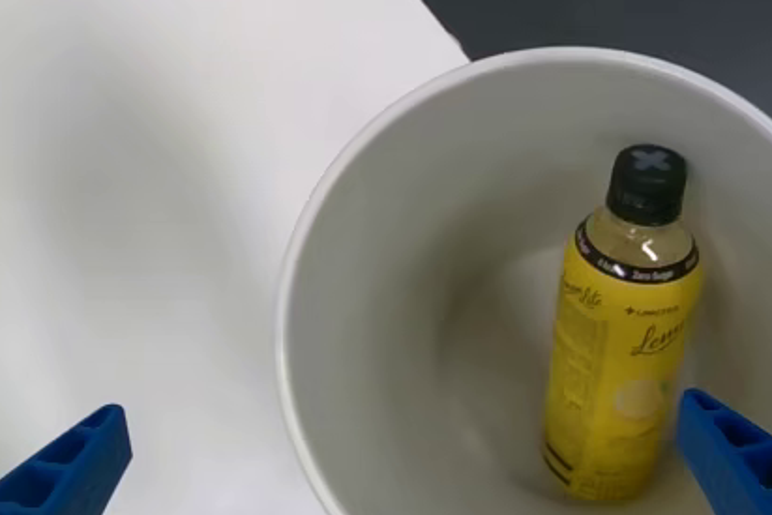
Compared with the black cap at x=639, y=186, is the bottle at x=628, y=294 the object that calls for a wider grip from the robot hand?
Yes.
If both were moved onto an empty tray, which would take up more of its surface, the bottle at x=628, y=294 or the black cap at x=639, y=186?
The bottle.
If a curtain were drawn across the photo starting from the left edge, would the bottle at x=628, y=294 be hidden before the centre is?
No.
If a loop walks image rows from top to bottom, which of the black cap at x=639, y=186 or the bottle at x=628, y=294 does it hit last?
The bottle.
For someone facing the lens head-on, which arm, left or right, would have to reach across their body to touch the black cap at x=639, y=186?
Right.
